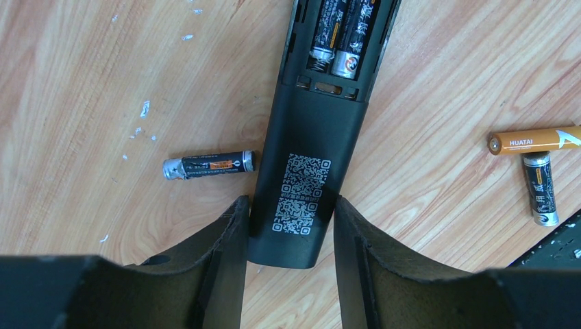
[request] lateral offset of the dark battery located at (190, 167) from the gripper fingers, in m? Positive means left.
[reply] 0.047
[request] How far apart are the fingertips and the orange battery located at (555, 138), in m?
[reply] 0.125
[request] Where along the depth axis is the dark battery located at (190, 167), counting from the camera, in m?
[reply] 0.136
